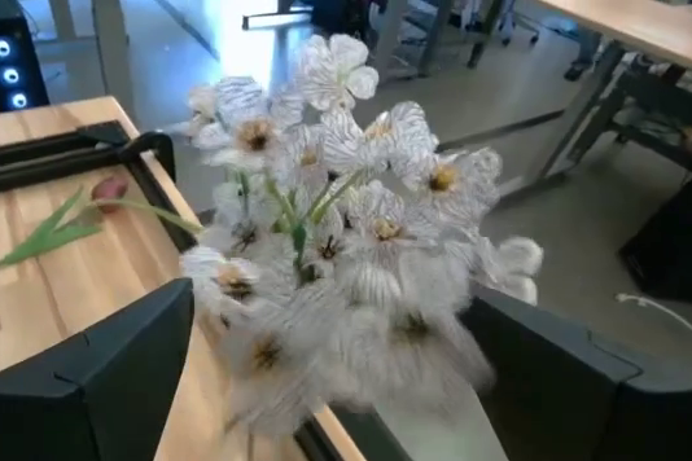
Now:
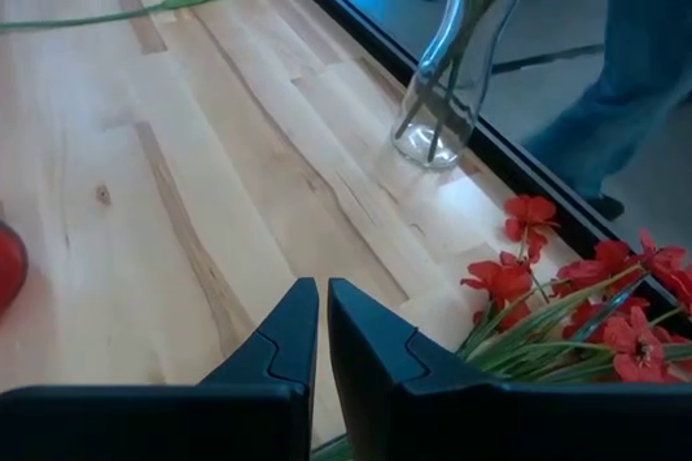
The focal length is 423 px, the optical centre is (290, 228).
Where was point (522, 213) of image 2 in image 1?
out of view
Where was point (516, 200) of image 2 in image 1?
out of view
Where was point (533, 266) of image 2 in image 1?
out of view
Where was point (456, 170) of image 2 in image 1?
out of view
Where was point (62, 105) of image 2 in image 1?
out of view
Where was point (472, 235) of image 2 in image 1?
out of view
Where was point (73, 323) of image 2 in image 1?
out of view
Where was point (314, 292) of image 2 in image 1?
on the gripper
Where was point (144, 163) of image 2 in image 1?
out of view
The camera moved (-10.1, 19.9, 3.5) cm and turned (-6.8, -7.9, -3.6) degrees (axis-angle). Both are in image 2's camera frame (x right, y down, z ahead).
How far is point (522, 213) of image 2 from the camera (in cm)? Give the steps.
Same point in image 1: out of view, so can't triangulate
Depth ~ 29.0 cm
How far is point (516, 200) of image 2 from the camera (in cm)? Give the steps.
Same point in image 1: out of view, so can't triangulate
Depth ~ 29.5 cm
